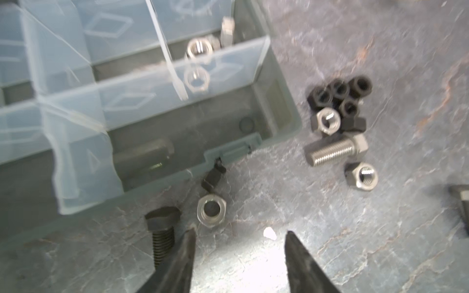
- If every pixel's x is replaced by the image width minus x, which side of the black screw @ (162, 219) does the shiny silver hexagonal nut @ (326, 119) land on, right or left?
[A] right
[B] left
- B
- If the gripper moved sideways into the black nut @ (360, 83), which side of the gripper, right or left, would lead into the contact, as the camera sees it?
[A] left
[B] right
- B
- Which way does the shiny silver hexagonal nut @ (326, 119) travel if it's shoved outward, away from the photo's middle, left or right?
[A] right
[B] left
- A
- If something struck the black nut @ (360, 83) on its left as seen in the photo, would the black nut @ (360, 83) move toward the edge or the middle of the frame?
[A] the middle
[B] the edge
- B
- Sweeping upward from the bottom border of the picture, would the shiny silver hexagonal nut @ (326, 119) be reached before the black screw @ (162, 219)?
[A] no
[B] yes
- A
- Suppose the image were accidentally flipped top-to-bottom. On which side of centre would the black screw @ (162, 219) then be, left or right?
[A] left
[B] right
- A
